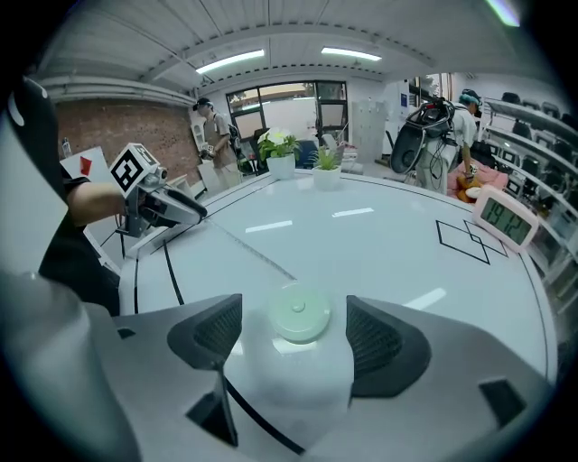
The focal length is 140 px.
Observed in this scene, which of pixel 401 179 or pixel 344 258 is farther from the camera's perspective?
pixel 401 179

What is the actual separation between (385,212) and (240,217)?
10.48 inches

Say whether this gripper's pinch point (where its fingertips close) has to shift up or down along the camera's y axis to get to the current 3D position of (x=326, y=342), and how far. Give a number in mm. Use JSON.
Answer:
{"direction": "down", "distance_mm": 34}

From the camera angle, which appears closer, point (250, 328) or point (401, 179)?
point (250, 328)

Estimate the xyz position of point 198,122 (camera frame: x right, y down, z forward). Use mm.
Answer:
(-2495, -2962, 2730)

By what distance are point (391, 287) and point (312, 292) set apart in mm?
83

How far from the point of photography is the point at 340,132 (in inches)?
143.52

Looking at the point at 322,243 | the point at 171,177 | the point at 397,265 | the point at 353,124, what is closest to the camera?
the point at 397,265

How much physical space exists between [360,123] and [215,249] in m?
4.638

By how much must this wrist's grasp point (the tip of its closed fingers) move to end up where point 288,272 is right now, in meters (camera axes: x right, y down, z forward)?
(0.006, -0.006, 0.039)

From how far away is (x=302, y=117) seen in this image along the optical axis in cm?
331.5

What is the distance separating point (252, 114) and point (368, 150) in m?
3.603

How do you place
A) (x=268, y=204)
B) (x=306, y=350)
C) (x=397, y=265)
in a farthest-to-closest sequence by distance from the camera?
(x=268, y=204)
(x=397, y=265)
(x=306, y=350)

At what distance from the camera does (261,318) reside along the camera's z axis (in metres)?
0.109

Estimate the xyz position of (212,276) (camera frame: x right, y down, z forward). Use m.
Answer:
(-0.096, 0.058, 0.153)

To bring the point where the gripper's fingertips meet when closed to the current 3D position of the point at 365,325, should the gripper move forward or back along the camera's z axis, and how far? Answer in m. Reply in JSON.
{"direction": "back", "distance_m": 0.046}

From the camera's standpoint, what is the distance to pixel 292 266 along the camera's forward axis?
0.152 meters

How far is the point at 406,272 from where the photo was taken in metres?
0.118

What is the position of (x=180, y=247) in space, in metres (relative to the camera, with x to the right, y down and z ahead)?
(-0.199, 0.032, 0.209)

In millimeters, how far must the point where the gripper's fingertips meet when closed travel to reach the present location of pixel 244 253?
94

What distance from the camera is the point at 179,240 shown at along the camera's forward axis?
0.229 m

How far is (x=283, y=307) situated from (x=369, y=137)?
4.797m

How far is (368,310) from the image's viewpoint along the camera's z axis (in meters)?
0.060

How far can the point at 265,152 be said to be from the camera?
0.356m

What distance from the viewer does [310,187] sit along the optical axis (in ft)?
1.081

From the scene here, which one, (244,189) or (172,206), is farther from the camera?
(244,189)

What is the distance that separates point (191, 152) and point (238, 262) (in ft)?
13.695
